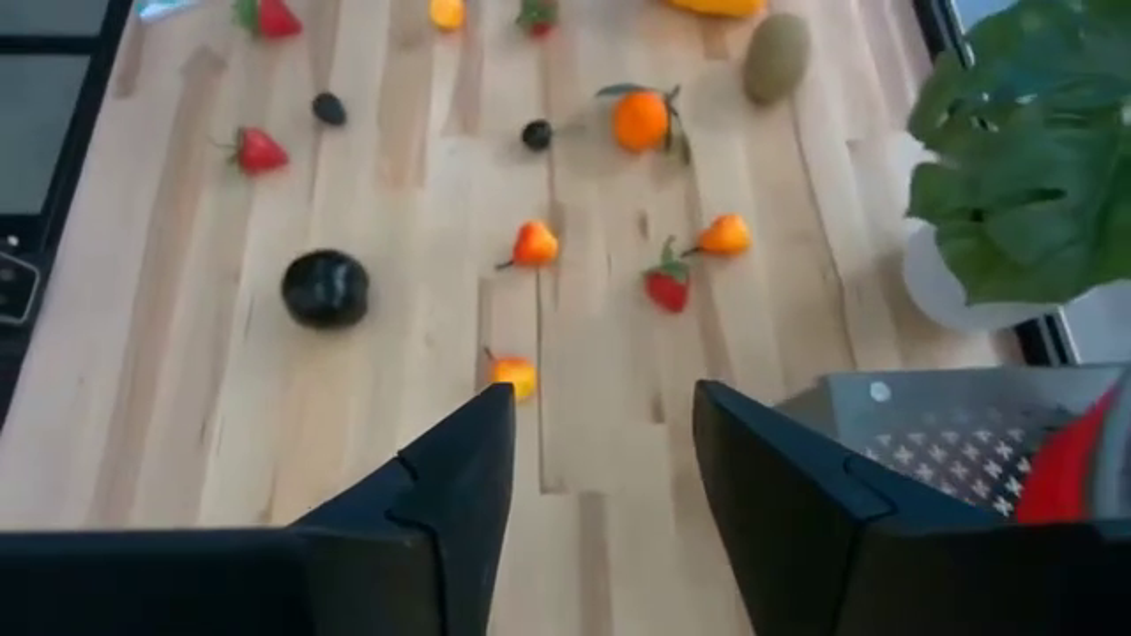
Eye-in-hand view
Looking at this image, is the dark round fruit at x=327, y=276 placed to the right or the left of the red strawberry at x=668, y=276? Left.
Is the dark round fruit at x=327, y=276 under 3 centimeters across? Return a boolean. False
